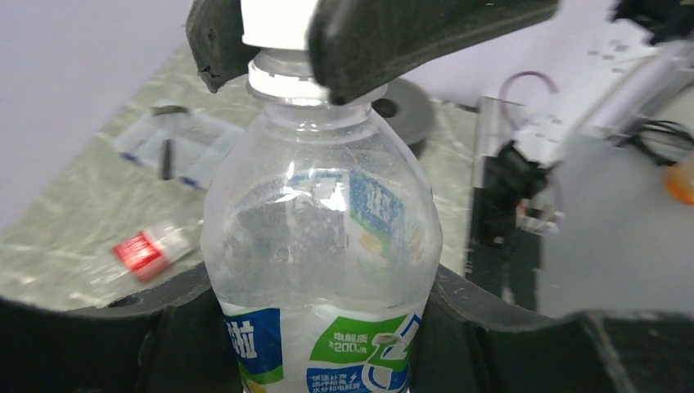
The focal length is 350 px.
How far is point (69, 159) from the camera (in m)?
0.620
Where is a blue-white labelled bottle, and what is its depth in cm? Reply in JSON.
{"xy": [319, 246], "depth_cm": 7.5}
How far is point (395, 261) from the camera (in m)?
0.078
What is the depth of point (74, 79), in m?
0.592
